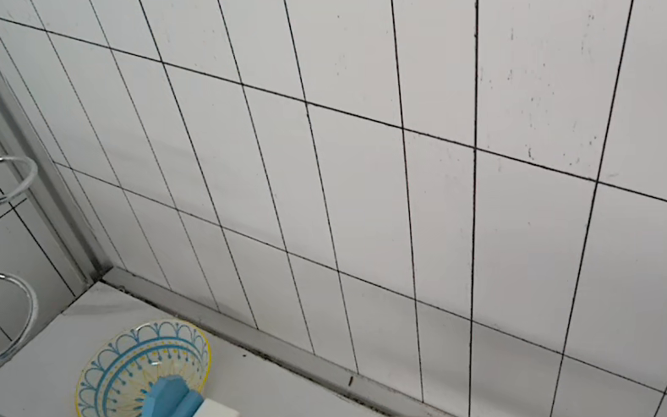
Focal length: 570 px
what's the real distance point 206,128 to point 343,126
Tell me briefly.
Around 14 cm.
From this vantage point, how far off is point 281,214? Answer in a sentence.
The depth is 51 cm.
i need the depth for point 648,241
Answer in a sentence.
It's 31 cm away.
